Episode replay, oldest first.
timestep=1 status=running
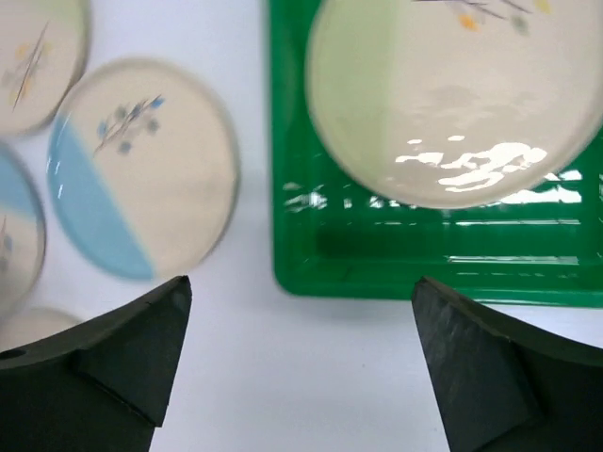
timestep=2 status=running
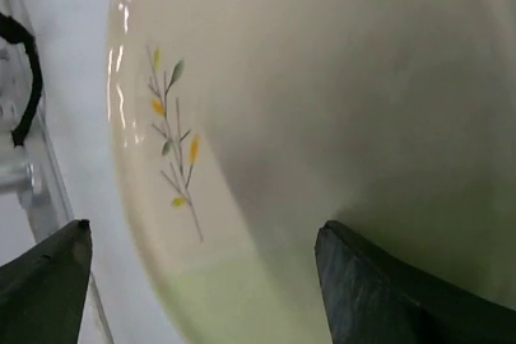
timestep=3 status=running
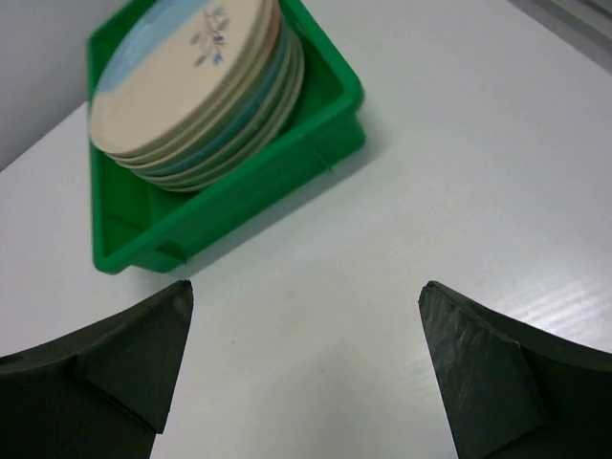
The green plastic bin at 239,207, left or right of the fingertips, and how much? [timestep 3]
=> 0.052 m to the left
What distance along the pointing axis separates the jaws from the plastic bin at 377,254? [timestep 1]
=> around 0.099 m
